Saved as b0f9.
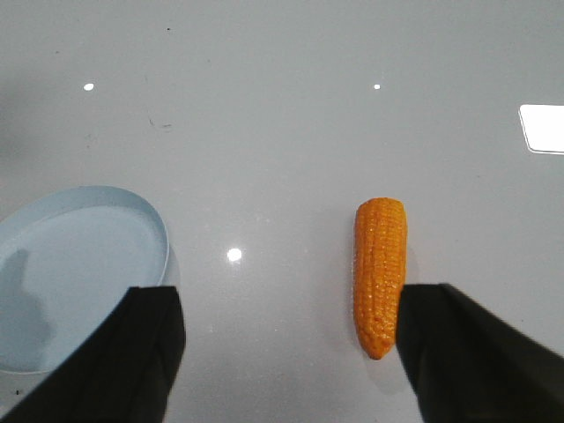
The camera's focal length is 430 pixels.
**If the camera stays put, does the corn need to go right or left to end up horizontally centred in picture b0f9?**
left

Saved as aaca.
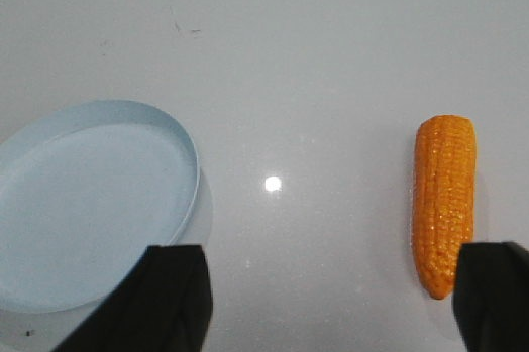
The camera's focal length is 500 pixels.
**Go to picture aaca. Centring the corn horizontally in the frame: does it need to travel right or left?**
left

